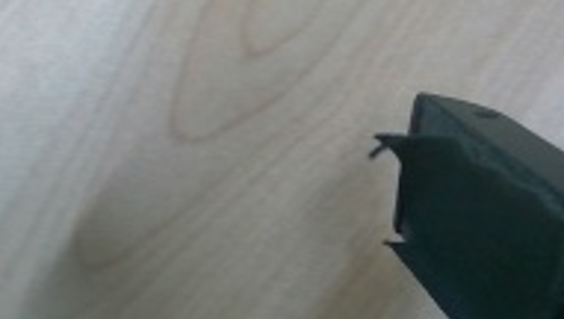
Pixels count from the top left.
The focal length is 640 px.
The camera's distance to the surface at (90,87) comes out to 12.2cm.
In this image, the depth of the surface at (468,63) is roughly 12.7cm.
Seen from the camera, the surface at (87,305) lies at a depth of 11.2cm.
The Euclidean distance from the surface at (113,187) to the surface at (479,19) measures 7.5cm.
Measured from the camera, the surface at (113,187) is 11.8cm away.
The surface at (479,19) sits 13.0cm from the camera.
